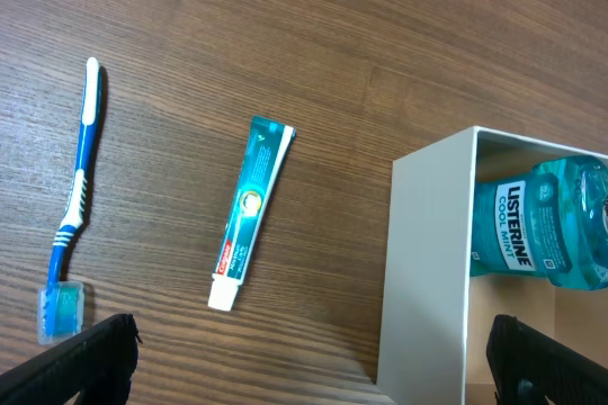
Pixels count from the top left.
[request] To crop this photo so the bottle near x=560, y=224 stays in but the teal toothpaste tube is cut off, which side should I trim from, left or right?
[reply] left
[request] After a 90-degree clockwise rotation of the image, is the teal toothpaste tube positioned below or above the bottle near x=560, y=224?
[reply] above
